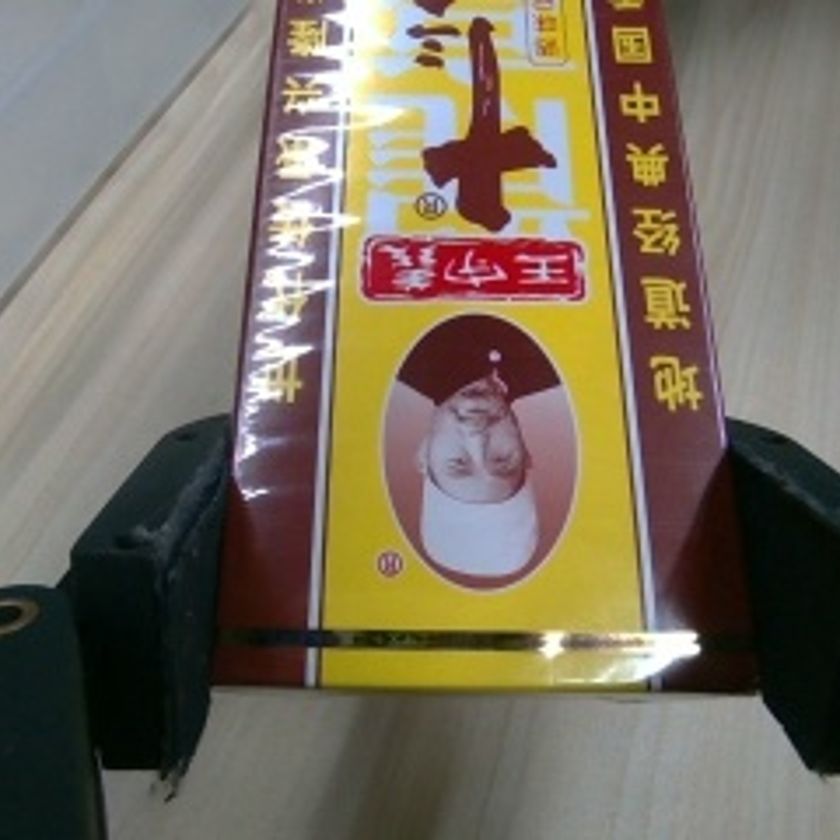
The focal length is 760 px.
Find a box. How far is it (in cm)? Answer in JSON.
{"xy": [481, 530], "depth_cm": 8.4}
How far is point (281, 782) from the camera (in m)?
0.140
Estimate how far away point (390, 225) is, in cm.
9.8
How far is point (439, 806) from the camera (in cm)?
14.0
